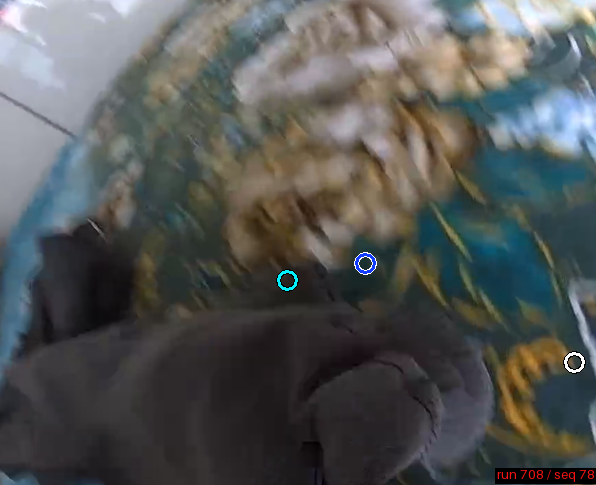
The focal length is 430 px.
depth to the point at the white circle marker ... 168 mm
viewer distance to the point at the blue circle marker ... 285 mm
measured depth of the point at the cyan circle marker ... 327 mm
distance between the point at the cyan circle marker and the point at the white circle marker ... 215 mm
